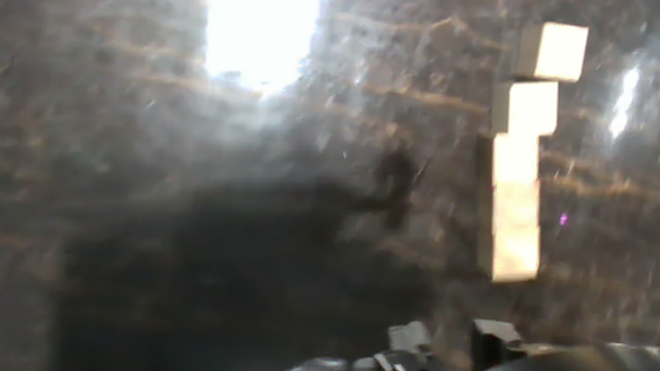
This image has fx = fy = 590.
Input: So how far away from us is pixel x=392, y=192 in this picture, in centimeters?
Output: Maybe 39.2 centimeters.
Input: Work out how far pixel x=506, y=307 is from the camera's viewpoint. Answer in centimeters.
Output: Pixel x=506, y=307 sits about 41.5 centimeters away.
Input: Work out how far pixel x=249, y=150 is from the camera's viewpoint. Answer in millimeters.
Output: Its depth is about 376 millimeters.
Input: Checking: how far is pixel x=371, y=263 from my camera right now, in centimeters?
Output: 39.7 centimeters, roughly.
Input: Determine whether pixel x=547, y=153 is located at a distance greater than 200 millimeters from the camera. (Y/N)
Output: Y
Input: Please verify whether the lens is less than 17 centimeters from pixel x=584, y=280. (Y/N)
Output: N
